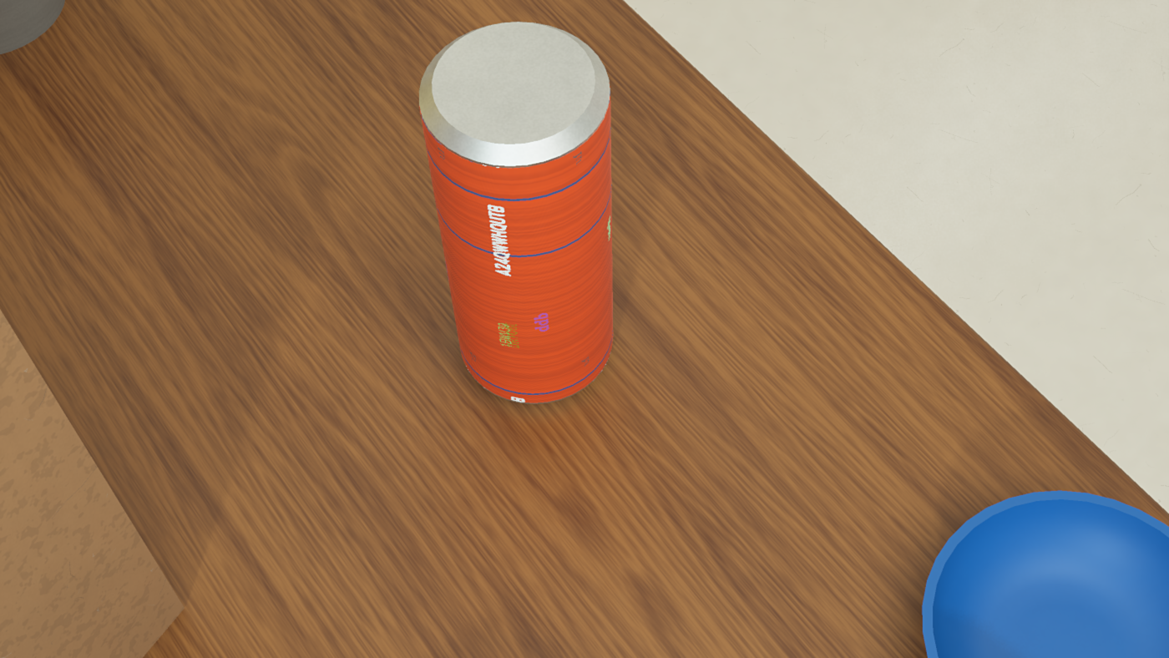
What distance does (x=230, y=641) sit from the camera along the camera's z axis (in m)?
0.47

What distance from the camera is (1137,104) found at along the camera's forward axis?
1.75 m

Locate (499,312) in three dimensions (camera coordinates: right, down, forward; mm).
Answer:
(-26, -5, 467)

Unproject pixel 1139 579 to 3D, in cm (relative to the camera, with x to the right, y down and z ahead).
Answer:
(17.1, 7.7, 46.6)

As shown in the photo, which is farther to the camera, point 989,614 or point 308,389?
point 308,389

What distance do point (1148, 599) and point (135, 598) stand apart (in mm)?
305

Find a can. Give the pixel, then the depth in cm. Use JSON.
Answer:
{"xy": [523, 205], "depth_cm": 42.0}

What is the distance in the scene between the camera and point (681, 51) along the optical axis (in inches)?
71.36

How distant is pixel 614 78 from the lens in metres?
0.60

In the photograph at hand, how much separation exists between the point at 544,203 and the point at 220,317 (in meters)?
0.17

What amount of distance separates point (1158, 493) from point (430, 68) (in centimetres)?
123.8

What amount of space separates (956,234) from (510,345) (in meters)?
1.26

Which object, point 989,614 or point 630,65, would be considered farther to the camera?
point 630,65

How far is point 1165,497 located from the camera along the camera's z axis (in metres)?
1.48

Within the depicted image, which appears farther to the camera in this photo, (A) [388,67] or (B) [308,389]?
(A) [388,67]

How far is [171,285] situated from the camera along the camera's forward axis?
54.6 cm

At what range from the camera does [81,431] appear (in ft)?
1.69

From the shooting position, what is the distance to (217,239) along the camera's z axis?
1.826 feet
